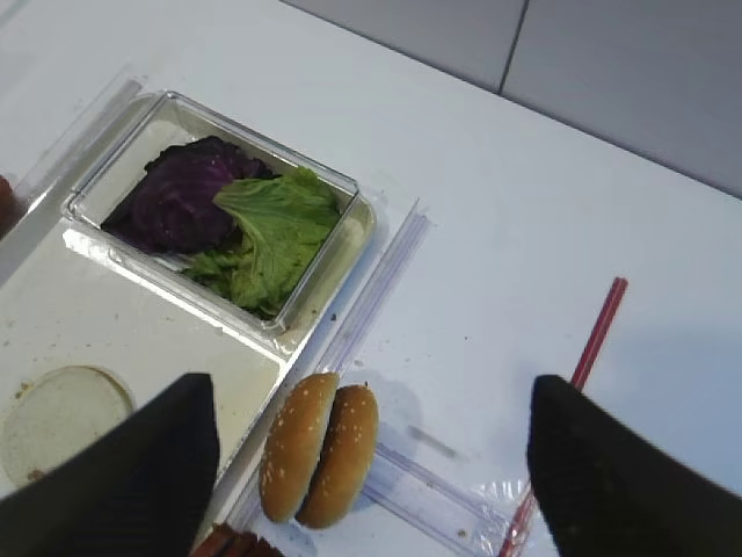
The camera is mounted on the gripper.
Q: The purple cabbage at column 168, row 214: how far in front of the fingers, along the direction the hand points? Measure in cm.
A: 32.9 centimeters
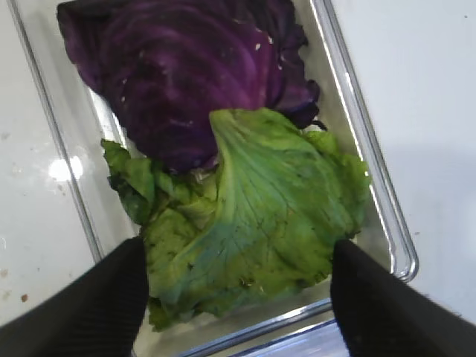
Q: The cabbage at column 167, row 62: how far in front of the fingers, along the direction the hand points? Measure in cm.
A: 7.2 centimeters
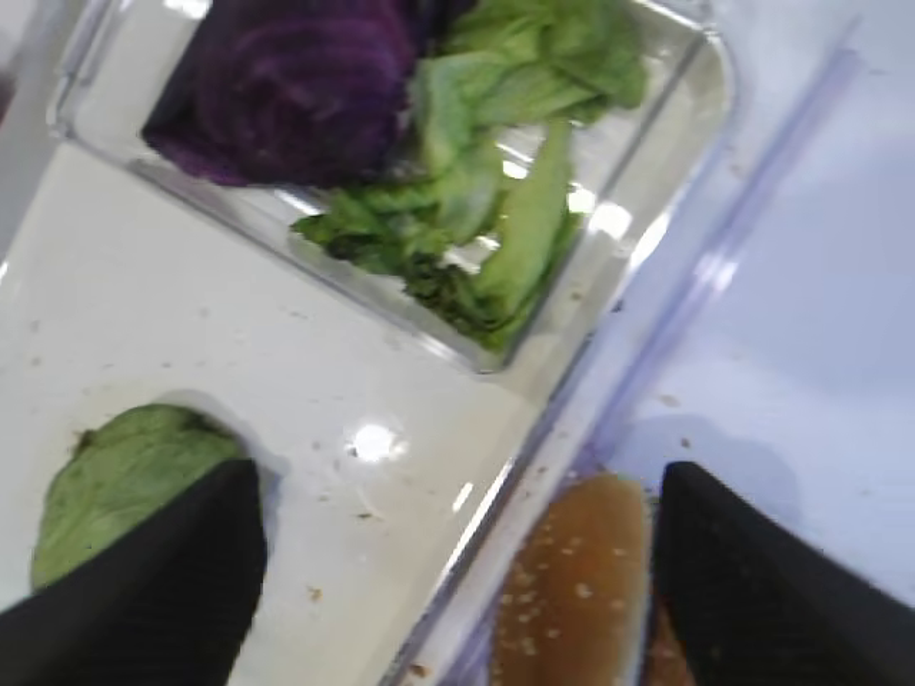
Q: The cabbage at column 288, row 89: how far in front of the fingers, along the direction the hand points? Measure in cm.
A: 15.5 centimeters
